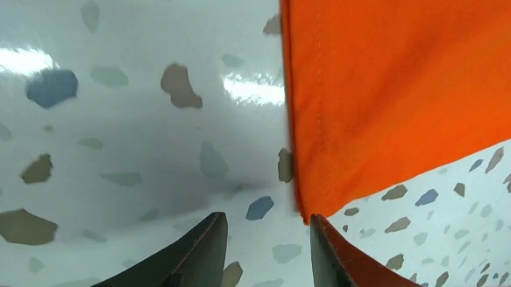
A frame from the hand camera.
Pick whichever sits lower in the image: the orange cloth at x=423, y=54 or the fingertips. The fingertips
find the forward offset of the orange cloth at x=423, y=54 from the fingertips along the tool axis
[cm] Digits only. 6.6
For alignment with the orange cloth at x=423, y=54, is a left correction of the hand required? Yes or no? No
